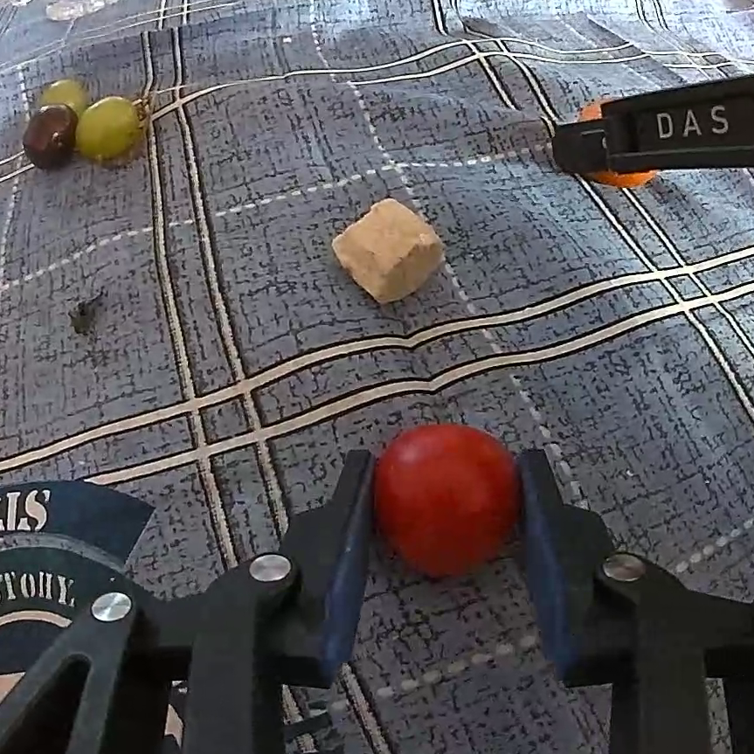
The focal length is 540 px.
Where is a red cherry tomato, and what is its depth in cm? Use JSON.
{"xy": [446, 506], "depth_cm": 10.2}
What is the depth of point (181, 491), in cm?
11.9
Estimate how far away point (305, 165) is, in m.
0.19
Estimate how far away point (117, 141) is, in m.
0.18
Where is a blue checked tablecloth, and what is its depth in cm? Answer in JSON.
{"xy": [560, 366], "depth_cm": 15.2}
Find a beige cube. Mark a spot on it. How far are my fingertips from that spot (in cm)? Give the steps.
Where the fingertips would meet: pixel (444, 466), depth ≈ 13.1 cm
Beige cube: pixel (390, 250), depth ≈ 14.7 cm
Forward = object depth − fingertip depth = 14.7 − 13.1 = 1.6 cm
Right of the fingertips ≈ -1.5 cm
Down from the fingertips ≈ -5.6 cm
Total distance = √(forward² + right² + down²) = √(1.6² + (-1.5)² + (-5.6)²) = 6.0 cm
